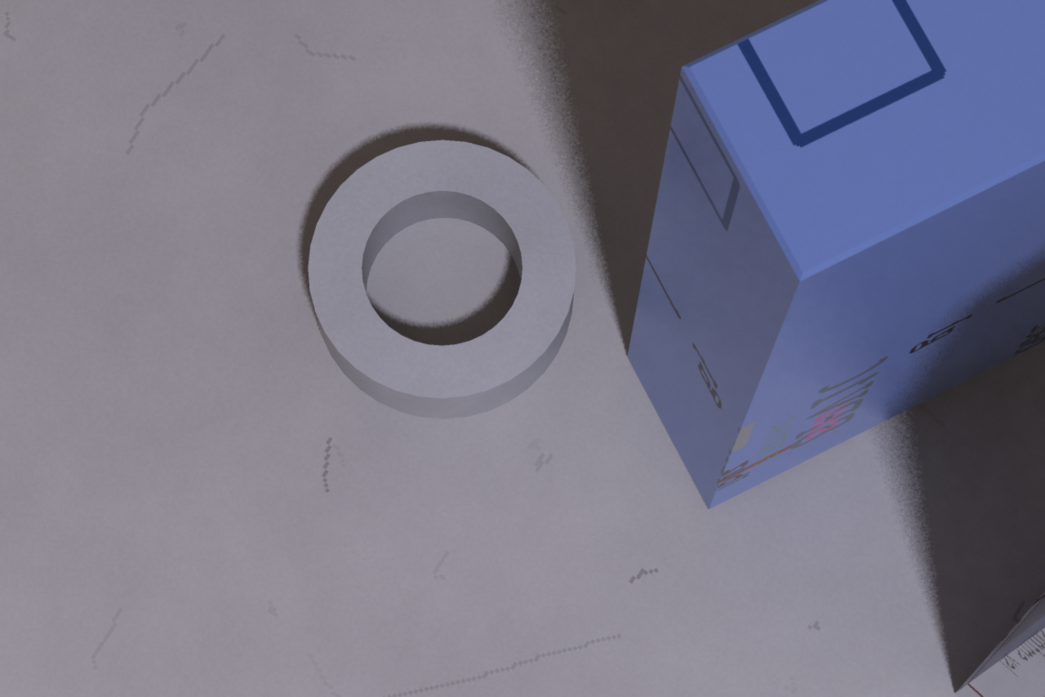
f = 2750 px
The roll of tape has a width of 5 cm.
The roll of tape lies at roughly 55 cm from the camera.
